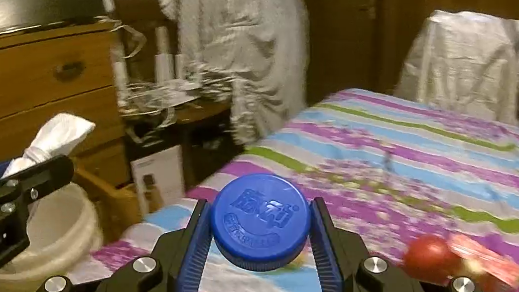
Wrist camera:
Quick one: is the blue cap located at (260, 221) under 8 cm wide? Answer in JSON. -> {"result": true}
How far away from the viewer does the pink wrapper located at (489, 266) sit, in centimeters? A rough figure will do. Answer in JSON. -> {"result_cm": 30}
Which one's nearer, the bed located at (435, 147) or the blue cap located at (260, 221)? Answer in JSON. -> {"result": "blue cap"}
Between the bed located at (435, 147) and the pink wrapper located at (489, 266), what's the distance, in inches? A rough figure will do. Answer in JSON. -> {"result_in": 19}
